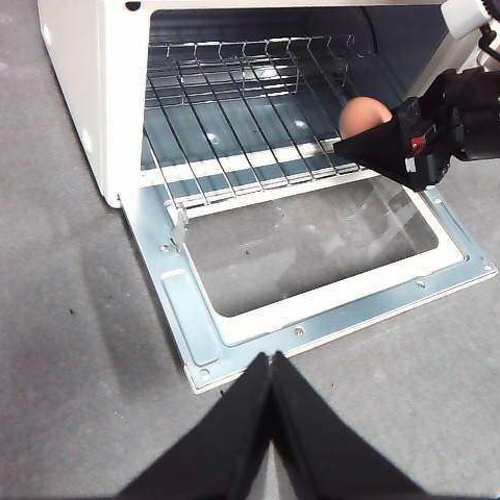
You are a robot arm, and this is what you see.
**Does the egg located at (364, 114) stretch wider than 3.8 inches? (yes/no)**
No

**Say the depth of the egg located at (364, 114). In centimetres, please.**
Its depth is about 42.1 centimetres.

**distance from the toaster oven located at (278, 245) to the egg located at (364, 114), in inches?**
The distance is about 5.5 inches.

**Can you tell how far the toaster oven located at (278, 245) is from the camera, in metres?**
About 0.434 metres from the camera.

